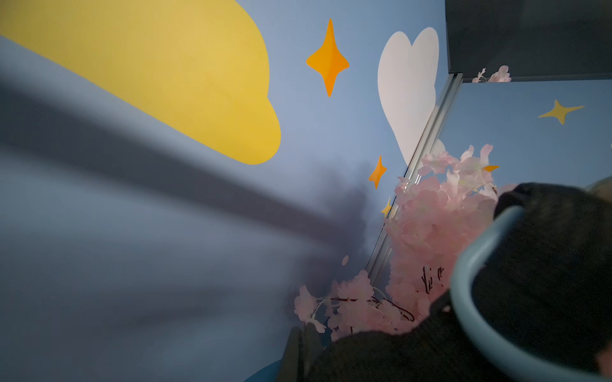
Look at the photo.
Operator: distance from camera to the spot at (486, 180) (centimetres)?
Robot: 23.0 centimetres
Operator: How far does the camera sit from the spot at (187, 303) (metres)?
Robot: 0.221 metres
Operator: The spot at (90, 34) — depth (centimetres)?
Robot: 11.8 centimetres
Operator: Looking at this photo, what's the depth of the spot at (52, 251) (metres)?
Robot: 0.135 metres
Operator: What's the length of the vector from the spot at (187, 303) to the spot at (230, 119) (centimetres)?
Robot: 17.8 centimetres
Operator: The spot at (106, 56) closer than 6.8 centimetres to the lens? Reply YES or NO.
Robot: NO
